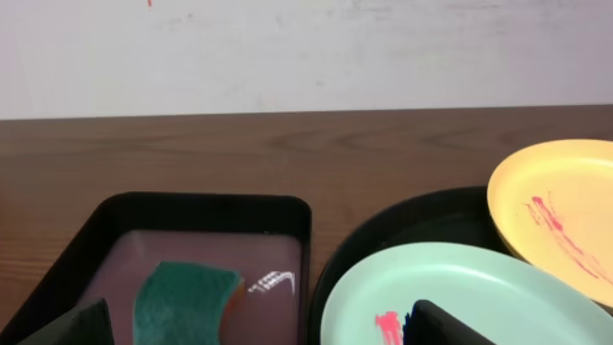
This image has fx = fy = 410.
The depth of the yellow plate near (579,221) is 13 inches.
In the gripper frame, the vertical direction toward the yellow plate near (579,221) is down.
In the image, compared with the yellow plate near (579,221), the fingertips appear lower.
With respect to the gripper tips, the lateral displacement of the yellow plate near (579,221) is 10 inches right.
